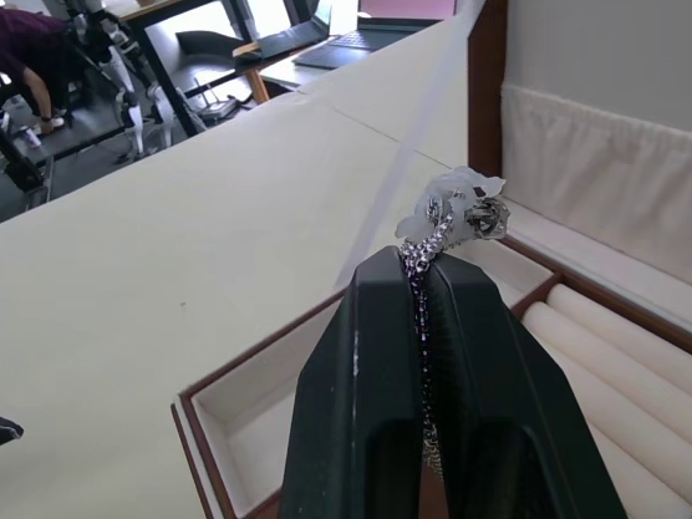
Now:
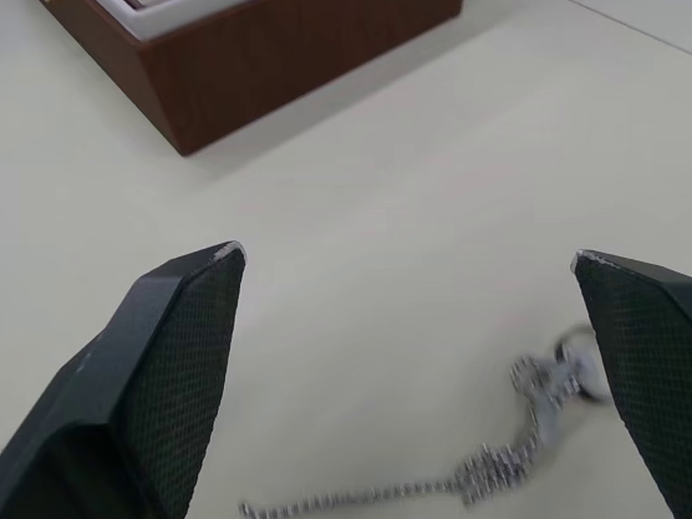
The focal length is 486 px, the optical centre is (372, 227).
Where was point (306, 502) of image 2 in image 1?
out of view
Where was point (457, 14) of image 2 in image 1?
out of view
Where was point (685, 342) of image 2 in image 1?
on the gripper
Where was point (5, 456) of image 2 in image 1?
on the gripper
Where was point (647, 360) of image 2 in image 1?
on the gripper
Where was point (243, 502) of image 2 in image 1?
out of view
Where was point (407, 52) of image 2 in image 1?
out of view
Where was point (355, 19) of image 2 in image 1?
out of view
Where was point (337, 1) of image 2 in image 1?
out of view
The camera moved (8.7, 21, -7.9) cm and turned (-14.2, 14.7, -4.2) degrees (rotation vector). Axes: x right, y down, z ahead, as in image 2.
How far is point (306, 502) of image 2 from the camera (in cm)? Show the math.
Same point in image 1: out of view, so can't triangulate
Depth by eye ~ 11.7 cm
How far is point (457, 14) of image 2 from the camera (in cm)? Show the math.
Same point in image 1: out of view, so can't triangulate
Depth by eye ~ 25.8 cm
